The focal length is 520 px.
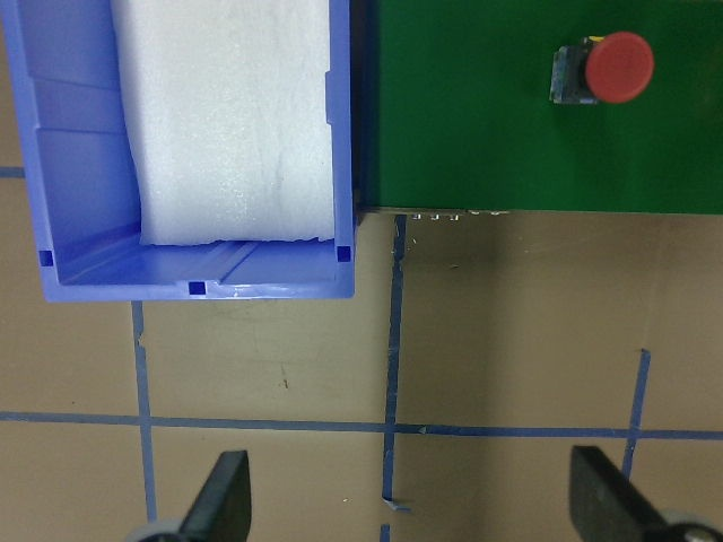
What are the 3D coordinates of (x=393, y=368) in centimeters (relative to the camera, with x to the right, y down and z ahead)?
(2.8, 9.1, 50.1)

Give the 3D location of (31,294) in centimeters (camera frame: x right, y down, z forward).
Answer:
(-30.8, 1.9, 48.3)

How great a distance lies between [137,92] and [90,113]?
1.86 inches

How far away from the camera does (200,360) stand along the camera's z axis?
0.499 m

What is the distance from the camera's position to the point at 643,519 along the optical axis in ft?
0.358

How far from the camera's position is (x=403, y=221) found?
46.6cm

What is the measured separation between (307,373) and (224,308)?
0.327 ft

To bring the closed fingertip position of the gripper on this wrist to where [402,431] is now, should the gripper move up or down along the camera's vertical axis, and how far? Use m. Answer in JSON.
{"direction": "down", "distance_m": 0.099}

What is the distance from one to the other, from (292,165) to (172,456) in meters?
0.320

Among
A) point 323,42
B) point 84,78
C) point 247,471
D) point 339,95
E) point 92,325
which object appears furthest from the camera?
point 92,325

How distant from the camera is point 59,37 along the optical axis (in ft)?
1.102

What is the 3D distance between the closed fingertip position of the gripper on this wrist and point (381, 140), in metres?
0.264

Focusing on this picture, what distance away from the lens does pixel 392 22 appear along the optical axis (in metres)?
0.358

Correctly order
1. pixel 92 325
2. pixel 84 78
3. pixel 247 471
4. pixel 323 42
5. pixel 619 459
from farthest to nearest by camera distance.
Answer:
1. pixel 619 459
2. pixel 92 325
3. pixel 323 42
4. pixel 84 78
5. pixel 247 471

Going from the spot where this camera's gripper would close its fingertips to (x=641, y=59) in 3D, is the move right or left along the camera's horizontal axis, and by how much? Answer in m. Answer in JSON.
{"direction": "right", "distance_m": 0.152}

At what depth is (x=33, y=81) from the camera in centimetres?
31.0

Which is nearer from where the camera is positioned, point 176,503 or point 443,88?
point 443,88

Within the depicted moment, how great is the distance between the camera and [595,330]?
1.610 feet

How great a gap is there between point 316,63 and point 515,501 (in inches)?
18.08

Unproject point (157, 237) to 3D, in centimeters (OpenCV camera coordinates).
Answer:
(-17.0, -2.9, 43.1)

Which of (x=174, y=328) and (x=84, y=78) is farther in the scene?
(x=174, y=328)

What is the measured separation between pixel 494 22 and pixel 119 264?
0.316m

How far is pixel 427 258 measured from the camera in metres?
0.474

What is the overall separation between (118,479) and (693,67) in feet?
2.031

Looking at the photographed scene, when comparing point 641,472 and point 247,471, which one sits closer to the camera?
point 247,471

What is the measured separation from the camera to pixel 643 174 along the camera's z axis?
0.381 metres

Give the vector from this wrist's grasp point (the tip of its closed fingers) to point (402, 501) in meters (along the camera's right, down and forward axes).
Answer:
(0.027, 0.177, 0.376)
